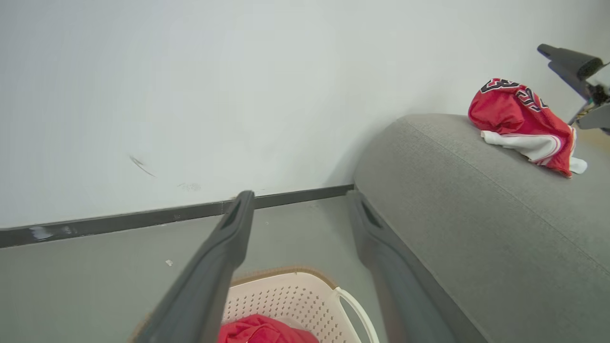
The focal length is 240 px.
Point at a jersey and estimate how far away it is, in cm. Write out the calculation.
Location: (515, 116)
Edges: (521, 154), (543, 102)
Apparent span = √((543 - 521)² + (154 - 102)²) = 56 px
True span ≈ 9.7 cm
Distance from the camera = focal length · true span / apparent span = 240 · 9.7 / 56 = 41.6 cm
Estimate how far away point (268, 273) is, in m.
0.35
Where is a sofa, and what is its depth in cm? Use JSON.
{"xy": [477, 214], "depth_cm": 39.9}
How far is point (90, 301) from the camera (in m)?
0.39
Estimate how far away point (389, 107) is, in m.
0.61
